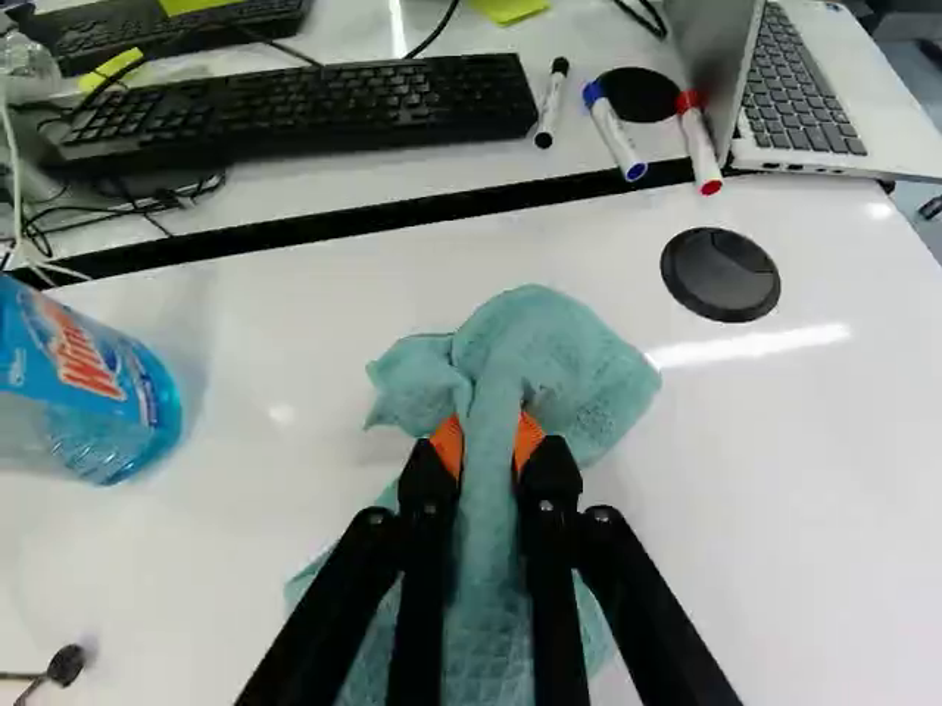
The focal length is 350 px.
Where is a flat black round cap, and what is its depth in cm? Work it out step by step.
Pixel: (721, 274)
Edges: (661, 255), (779, 294)
Size in pixels = √((779 - 661)² + (294 - 255)²) = 124 px
Physical size ≈ 9.1 cm
Distance from the camera = focal length · physical size / size in pixels = 350 · 9.1 / 124 = 25.7 cm
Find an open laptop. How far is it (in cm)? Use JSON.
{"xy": [797, 97], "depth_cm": 32.6}
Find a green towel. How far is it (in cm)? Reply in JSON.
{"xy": [551, 344], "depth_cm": 17.8}
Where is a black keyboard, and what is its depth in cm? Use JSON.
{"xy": [295, 109], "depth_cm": 31.4}
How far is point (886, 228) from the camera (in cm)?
28.9
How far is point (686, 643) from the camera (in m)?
0.086
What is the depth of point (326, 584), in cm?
10.2
